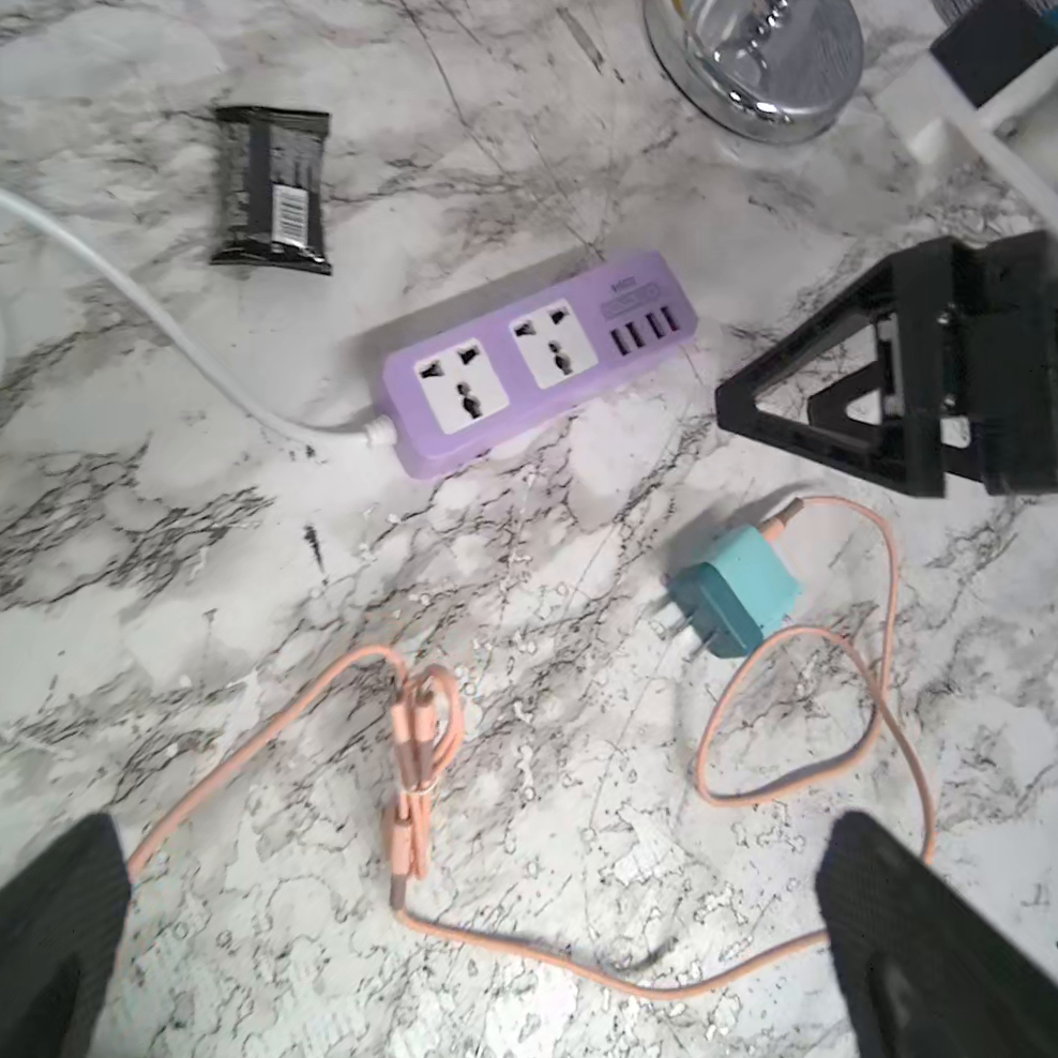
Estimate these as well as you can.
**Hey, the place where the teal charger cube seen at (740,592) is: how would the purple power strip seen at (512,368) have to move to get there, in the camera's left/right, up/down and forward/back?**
4.0 inches to the right, 3.6 inches down and 0.1 inches forward.

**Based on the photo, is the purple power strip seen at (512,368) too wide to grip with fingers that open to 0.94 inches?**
Yes.

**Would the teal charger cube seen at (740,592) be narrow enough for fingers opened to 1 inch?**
No.

